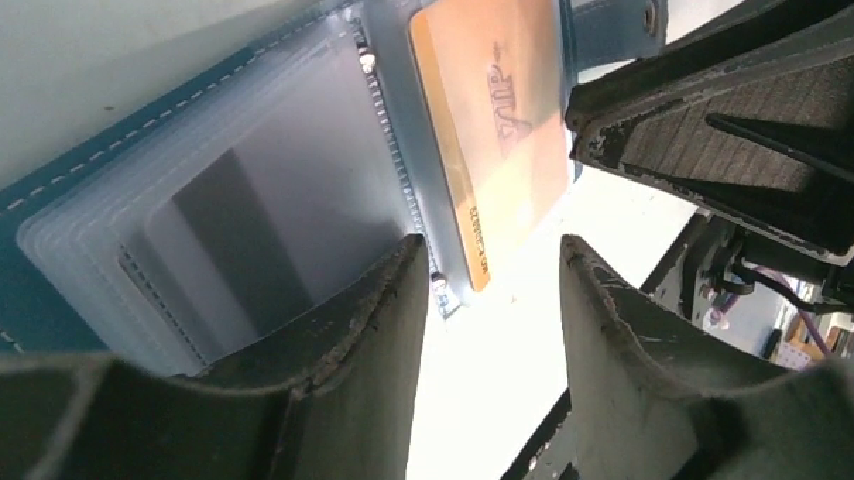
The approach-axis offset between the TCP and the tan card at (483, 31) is 40 millimetres.
